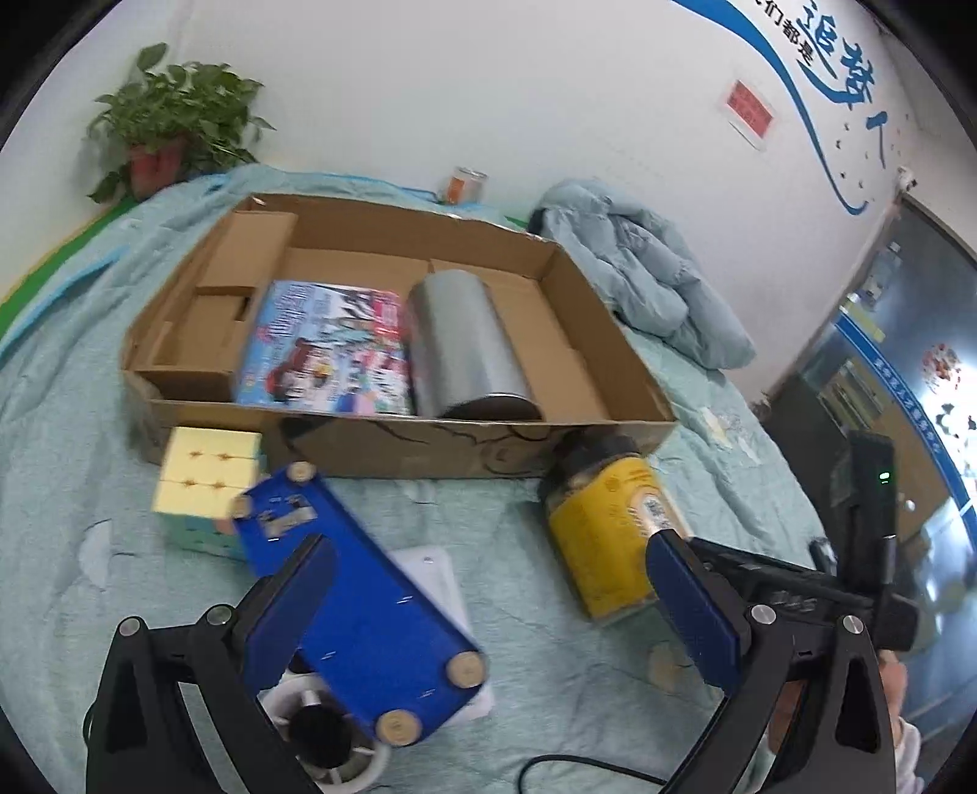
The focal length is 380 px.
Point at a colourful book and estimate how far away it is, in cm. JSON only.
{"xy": [330, 349], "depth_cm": 27.3}
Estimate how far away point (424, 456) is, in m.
0.248
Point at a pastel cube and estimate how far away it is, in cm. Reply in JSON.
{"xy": [205, 483], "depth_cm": 15.3}
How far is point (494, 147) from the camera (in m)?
0.780
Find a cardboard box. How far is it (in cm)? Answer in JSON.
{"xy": [428, 446], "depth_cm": 24.1}
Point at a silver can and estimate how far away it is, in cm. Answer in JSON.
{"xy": [464, 349], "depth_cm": 25.5}
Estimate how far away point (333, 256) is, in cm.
43.3
